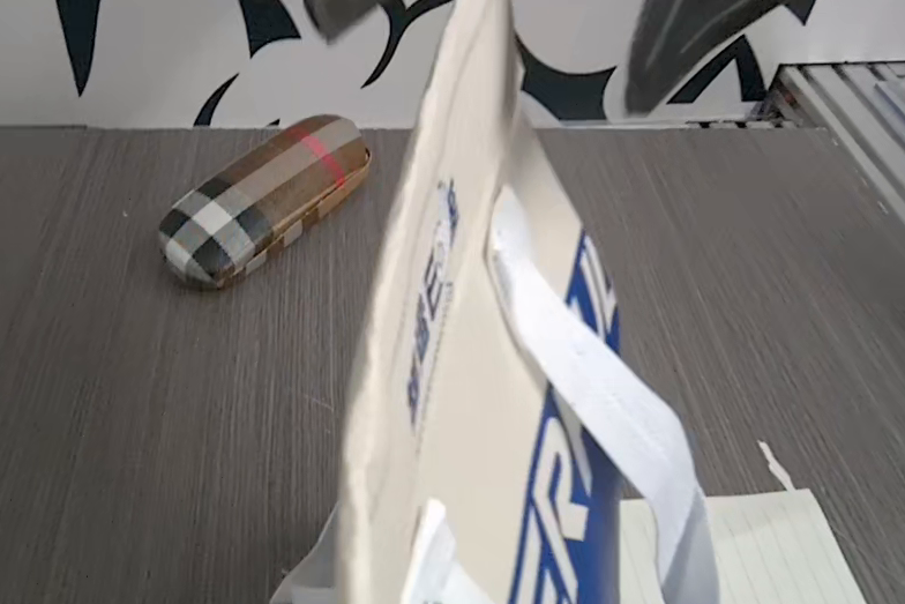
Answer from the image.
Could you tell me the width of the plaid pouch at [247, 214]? about 60 millimetres
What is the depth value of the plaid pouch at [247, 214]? about 465 millimetres
